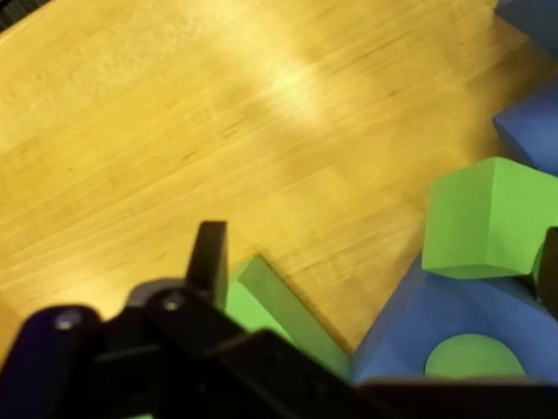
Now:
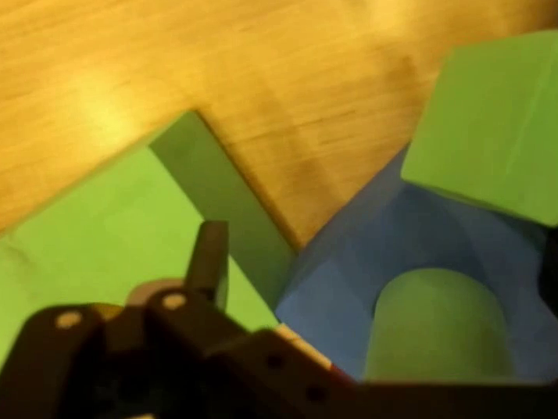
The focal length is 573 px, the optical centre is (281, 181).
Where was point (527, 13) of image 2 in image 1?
[478, 151]
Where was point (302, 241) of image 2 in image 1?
[354, 345]
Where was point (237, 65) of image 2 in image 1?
[286, 216]
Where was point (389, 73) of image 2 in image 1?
[396, 204]
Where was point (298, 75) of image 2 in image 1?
[331, 216]
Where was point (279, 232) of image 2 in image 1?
[334, 340]
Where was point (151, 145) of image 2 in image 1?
[240, 279]
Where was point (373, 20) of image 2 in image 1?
[377, 171]
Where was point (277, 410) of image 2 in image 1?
on the gripper
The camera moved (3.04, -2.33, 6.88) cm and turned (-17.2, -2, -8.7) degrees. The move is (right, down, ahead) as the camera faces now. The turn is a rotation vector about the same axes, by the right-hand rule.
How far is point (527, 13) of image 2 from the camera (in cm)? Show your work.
Match in image 1: (478, 151)
Lens distortion: small
Without the rotation = (478, 151) rotated by (17.2, 2, 8.7) degrees = (529, 4)
Disparity in y = 4 − 13 = -9 px, too small to triangulate
Depth ≈ 16.7 cm
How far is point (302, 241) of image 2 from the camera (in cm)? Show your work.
Match in image 1: (354, 345)
Lens distortion: small
Without the rotation = (354, 345) rotated by (17.2, 2, 8.7) degrees = (359, 180)
Disparity in y = 180 − 241 = -61 px
Pixels from centre = 180 − 181 = -1 px
Depth = (focal length × move down − pixels from centre × move ahead) / disparity = (573 × (-2.33) − (-1) × 6.88) / (-61) = (-1335.09 − (-6.88)) / (-61) = -1328.21 / (-61) = 21.8 cm
